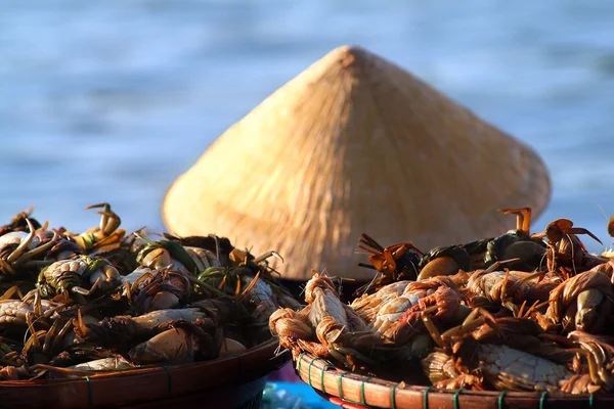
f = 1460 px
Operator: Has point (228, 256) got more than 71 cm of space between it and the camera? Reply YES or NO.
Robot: YES
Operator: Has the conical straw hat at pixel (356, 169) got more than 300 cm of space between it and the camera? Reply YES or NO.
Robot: NO
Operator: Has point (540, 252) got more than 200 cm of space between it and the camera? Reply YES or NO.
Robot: NO
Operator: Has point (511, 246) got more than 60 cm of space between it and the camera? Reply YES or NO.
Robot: YES
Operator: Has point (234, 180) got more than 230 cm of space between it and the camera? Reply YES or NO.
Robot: NO
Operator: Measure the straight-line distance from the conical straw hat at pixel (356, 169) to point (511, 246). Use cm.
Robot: 42.5
